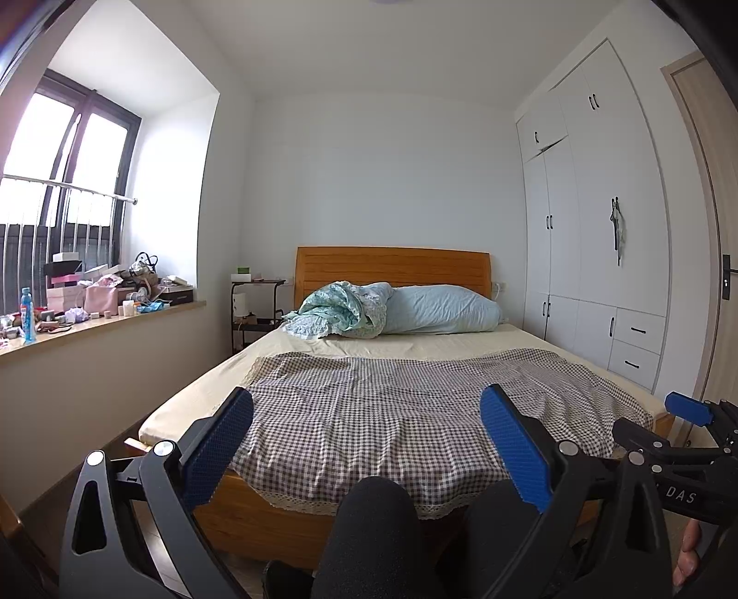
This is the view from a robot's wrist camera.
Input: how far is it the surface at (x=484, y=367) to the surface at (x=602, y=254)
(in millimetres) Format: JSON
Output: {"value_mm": 1227}
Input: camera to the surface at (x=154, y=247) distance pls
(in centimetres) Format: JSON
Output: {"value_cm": 167.7}
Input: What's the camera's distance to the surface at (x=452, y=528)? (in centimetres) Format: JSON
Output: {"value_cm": 46.0}
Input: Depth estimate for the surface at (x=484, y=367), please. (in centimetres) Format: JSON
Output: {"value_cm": 111.5}
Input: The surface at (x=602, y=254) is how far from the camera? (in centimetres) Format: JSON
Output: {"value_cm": 134.3}
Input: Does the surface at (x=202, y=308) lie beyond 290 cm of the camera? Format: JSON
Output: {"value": false}
